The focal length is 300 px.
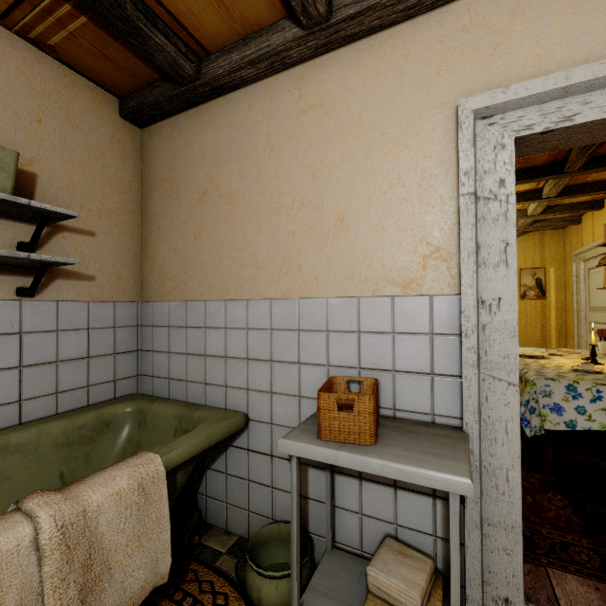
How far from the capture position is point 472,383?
4.21ft

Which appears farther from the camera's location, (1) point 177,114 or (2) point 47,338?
(1) point 177,114

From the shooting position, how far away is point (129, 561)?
3.53 ft

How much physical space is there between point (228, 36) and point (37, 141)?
1.25m

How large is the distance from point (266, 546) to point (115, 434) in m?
1.17

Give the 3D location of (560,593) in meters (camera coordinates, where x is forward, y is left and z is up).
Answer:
(1.49, -1.26, -1.43)

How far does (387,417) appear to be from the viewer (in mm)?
1466

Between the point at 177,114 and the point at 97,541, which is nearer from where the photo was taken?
the point at 97,541

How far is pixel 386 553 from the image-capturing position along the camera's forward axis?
130cm

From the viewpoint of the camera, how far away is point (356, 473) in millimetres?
1560

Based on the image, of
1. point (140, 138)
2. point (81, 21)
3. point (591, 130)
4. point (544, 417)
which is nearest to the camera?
point (591, 130)

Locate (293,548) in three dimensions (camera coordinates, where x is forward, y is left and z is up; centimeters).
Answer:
(123, 4, -100)

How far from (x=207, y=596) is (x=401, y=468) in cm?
128

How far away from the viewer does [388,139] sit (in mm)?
1507

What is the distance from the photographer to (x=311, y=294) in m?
1.69

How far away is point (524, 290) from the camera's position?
6.11m

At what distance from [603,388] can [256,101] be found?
295 cm

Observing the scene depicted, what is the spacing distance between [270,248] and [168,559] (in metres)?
1.51

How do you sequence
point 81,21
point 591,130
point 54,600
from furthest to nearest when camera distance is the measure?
1. point 81,21
2. point 591,130
3. point 54,600

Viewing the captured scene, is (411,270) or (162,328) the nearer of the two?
(411,270)

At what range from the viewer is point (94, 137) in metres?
2.03

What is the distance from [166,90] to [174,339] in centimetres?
166

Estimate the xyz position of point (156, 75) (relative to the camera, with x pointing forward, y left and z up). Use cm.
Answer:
(196, 95, 148)
